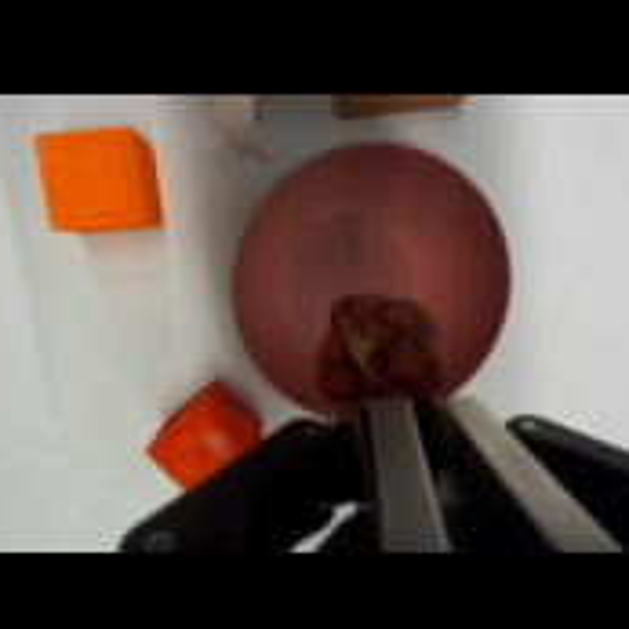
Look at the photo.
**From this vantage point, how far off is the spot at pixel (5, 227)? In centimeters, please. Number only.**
30.3

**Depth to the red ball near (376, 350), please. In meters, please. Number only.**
0.131

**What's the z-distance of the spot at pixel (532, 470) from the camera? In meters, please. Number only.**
0.087

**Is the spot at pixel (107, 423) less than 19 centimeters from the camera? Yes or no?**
No.

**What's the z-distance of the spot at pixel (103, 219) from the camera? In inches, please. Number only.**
10.4

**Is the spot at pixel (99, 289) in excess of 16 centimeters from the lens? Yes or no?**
Yes.

